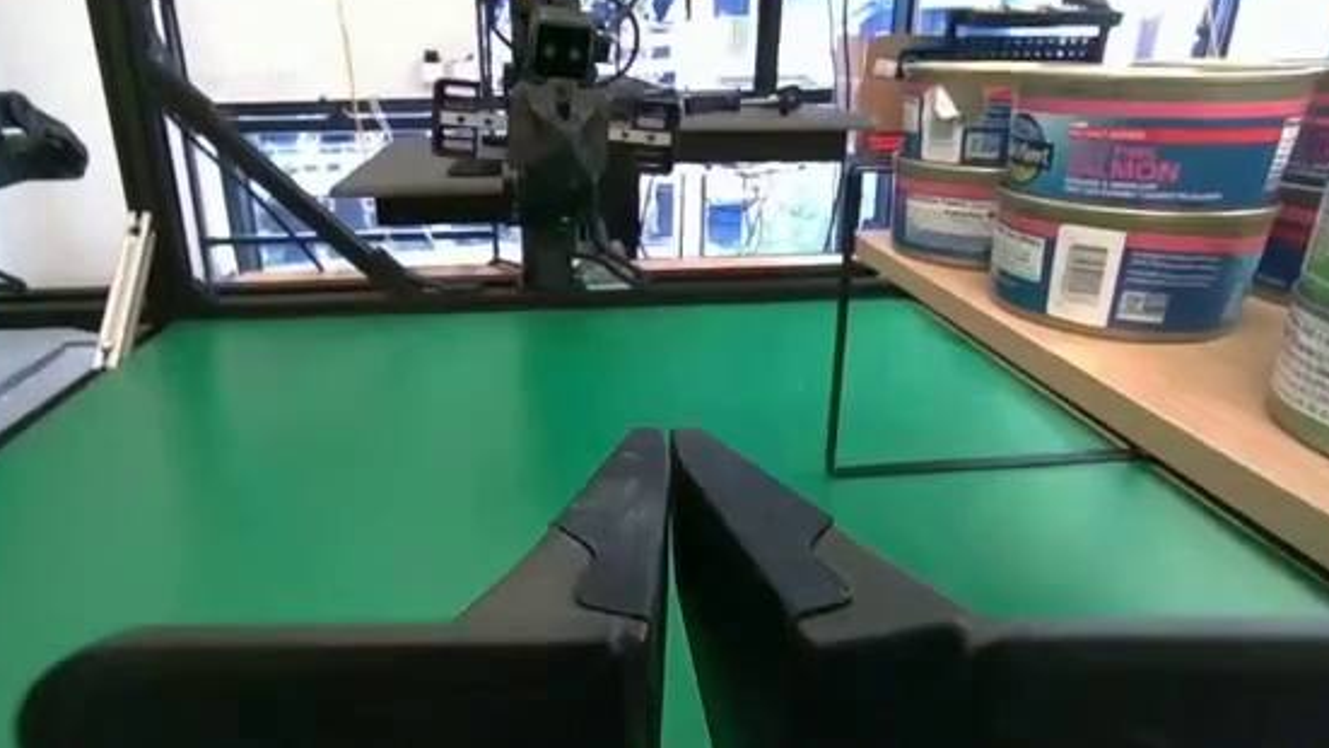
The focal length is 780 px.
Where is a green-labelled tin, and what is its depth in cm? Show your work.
Location: (1313, 404)
Endpoints: (1313, 302), (1313, 447)
Size in the image = 447 - 302 = 145 px
Physical size ~ 3.5 cm
Depth = focal length * physical size / size in the image = 780 * 3.5 / 145 = 18.8 cm
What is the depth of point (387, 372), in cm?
61.7
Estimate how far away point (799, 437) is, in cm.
51.1
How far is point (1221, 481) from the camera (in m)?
0.19
